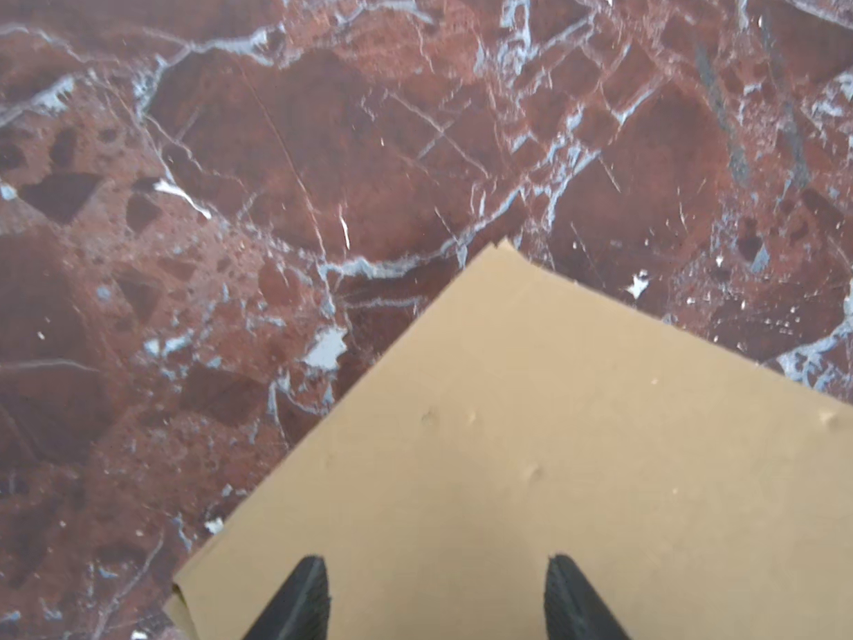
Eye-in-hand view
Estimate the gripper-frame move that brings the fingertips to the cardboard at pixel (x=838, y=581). 103 mm to the right; 22 mm down; 15 mm forward
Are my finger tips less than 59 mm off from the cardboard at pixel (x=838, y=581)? No
